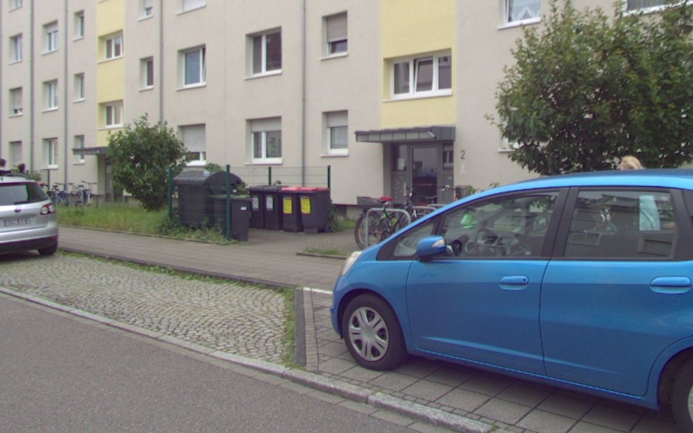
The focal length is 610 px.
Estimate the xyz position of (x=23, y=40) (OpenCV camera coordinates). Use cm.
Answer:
(-1661, -884, 3125)

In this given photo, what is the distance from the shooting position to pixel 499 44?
1348 centimetres

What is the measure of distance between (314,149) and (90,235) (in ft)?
20.6

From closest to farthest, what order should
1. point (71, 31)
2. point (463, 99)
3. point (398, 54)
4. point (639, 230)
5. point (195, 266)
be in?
1. point (639, 230)
2. point (195, 266)
3. point (463, 99)
4. point (398, 54)
5. point (71, 31)

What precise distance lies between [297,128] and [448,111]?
17.4 feet

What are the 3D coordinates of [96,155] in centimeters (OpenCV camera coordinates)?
(-974, -234, 2400)

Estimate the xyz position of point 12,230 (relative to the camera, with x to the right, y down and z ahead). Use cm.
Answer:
(-601, 22, 1122)

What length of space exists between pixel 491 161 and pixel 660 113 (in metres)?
5.81

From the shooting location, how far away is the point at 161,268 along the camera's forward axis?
10.1 m

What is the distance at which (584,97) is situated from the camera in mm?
9410

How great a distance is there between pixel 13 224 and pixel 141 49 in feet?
46.2

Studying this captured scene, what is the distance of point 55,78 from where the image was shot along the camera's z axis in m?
28.8

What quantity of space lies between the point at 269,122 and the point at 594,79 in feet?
40.6

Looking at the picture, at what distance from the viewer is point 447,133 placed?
14.2 metres

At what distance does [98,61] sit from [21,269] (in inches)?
705

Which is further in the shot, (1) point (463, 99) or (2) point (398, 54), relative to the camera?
(2) point (398, 54)

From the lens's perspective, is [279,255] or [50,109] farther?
[50,109]

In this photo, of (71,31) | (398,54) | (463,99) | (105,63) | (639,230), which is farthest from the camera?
(71,31)

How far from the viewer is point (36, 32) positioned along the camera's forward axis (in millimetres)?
30052

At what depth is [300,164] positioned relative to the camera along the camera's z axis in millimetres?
18025

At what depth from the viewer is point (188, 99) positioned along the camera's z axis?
21.7 meters

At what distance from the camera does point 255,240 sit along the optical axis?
43.8 ft
